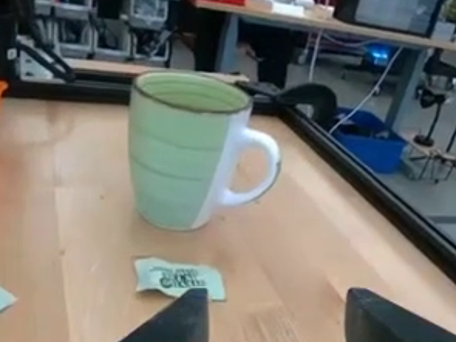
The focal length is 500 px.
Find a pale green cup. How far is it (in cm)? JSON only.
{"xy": [190, 135], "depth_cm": 33.6}
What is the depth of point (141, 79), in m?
0.365
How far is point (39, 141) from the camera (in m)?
0.481
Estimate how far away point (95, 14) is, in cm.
207.7
